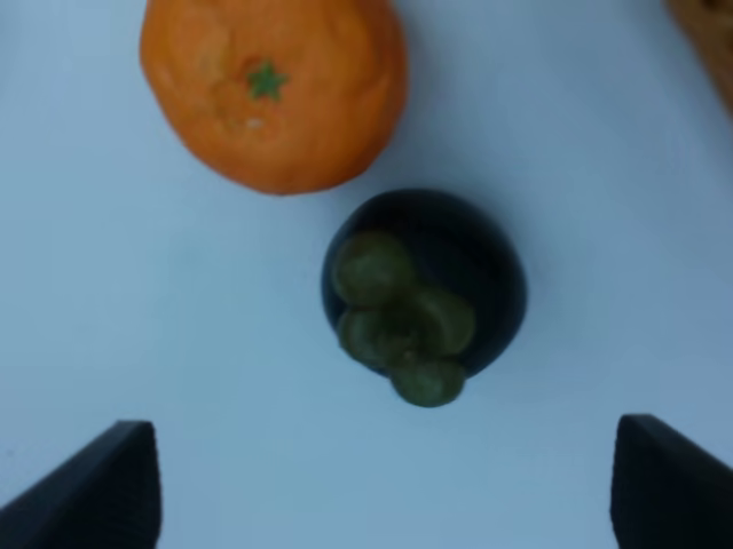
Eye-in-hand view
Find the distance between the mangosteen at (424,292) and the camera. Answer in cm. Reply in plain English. 18.8cm from the camera.
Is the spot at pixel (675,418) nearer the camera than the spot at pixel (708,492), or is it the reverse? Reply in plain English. Closer: the spot at pixel (708,492)
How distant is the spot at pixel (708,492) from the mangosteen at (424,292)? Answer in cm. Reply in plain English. It comes to 10.5cm.
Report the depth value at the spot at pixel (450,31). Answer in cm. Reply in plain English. Close to 21.9cm.
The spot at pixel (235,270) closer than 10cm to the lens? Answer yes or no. No.
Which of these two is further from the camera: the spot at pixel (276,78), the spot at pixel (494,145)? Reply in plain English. The spot at pixel (494,145) is farther.
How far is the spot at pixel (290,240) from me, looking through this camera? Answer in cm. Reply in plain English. 24.2cm.
